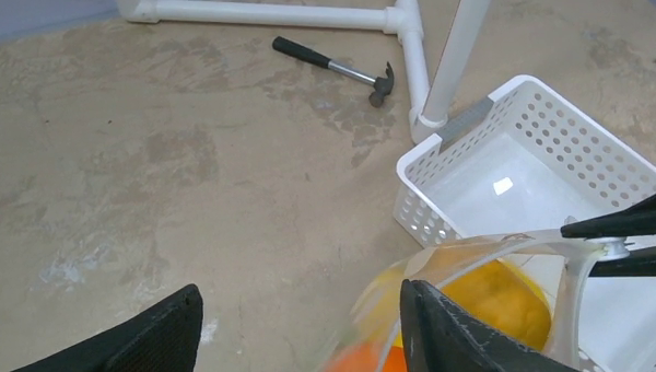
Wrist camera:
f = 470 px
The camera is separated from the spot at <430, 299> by 127 millimeters.
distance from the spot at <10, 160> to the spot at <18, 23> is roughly 222 millimeters
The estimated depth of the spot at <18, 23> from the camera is 617 millimeters.
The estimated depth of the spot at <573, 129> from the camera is 496 millimeters.
